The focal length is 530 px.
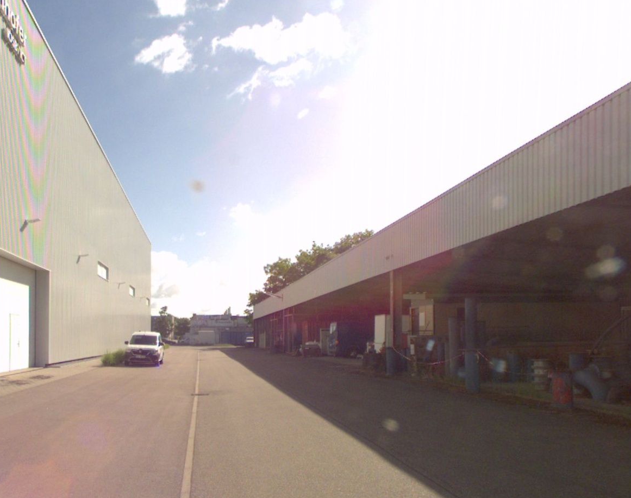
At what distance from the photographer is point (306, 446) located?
7014 mm

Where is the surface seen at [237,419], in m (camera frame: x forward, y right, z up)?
(9.41, -1.43, -3.10)

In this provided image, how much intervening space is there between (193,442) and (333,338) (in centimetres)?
2730

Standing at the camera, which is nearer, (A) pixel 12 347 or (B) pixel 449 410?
(B) pixel 449 410

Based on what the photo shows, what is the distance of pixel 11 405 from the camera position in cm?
962

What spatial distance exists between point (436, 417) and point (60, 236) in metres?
21.0

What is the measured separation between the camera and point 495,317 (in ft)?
76.1

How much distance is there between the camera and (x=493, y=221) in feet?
49.1

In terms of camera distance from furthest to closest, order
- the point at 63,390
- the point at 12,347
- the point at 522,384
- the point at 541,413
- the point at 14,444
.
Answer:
the point at 12,347, the point at 522,384, the point at 63,390, the point at 541,413, the point at 14,444

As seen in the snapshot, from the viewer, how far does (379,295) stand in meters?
45.2

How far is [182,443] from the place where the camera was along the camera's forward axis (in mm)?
7126

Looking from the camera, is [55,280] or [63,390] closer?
[63,390]

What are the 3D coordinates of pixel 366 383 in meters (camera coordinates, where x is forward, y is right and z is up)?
(16.20, 1.43, -4.00)

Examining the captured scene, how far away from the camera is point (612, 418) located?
382 inches

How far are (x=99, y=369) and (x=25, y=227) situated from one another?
7.00 m

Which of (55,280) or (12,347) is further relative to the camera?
(55,280)

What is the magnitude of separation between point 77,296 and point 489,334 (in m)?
20.2

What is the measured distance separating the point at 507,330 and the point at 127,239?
36.7 m

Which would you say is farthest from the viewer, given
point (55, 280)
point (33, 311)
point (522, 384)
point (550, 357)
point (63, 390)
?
point (55, 280)

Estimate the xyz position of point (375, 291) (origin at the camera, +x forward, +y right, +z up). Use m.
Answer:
(45.49, 4.45, -3.60)

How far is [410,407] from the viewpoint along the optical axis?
435 inches

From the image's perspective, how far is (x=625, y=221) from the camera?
67.3 ft

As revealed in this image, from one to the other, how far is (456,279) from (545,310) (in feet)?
40.6
